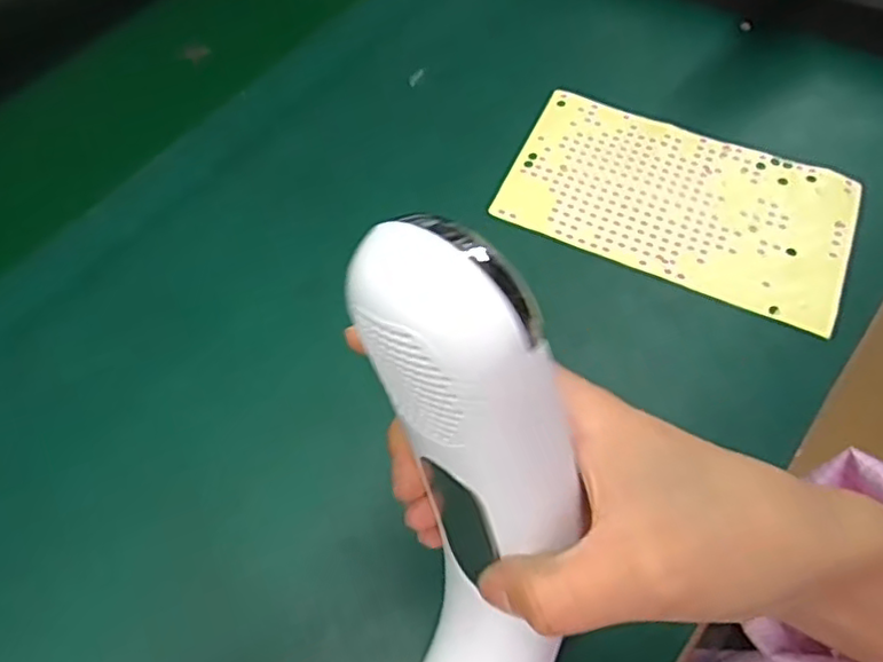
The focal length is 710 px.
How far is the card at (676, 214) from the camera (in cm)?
40.8
